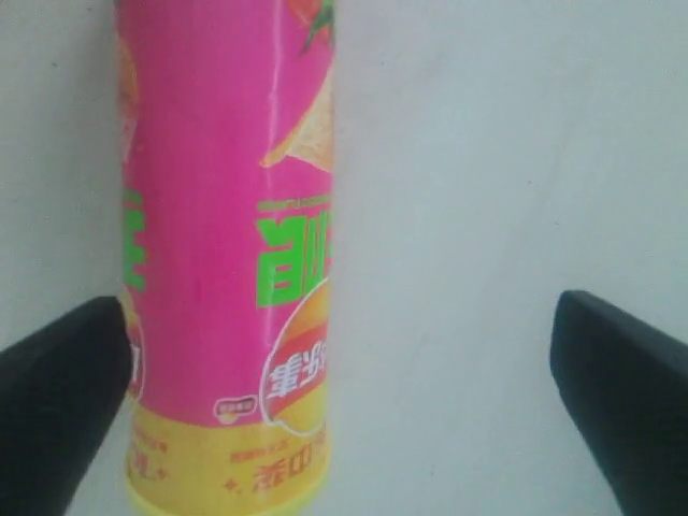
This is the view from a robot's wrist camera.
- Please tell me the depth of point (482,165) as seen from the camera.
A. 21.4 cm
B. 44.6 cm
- A. 21.4 cm
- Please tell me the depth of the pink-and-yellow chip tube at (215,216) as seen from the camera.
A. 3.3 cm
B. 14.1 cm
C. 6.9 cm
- B. 14.1 cm
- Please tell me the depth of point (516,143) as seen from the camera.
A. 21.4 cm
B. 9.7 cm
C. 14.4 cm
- A. 21.4 cm
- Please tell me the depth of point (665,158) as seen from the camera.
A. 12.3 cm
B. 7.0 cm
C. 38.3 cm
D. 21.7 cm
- D. 21.7 cm
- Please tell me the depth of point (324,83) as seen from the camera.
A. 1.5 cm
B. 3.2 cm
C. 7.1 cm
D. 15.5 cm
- D. 15.5 cm
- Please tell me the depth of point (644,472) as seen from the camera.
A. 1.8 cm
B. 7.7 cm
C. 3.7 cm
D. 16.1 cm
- B. 7.7 cm
